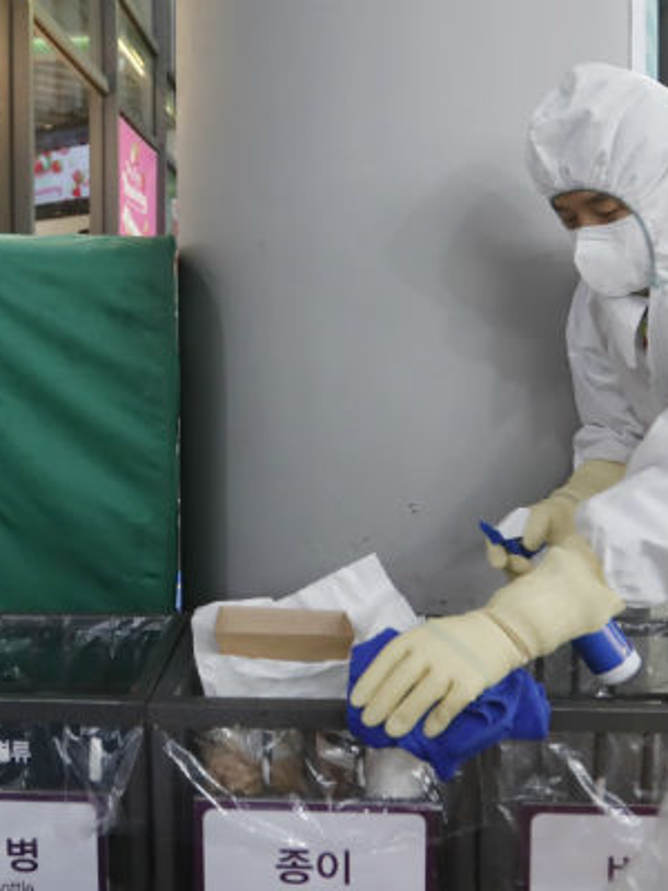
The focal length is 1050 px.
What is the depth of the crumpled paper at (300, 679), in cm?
117.7
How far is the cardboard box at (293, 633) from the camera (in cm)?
118.6
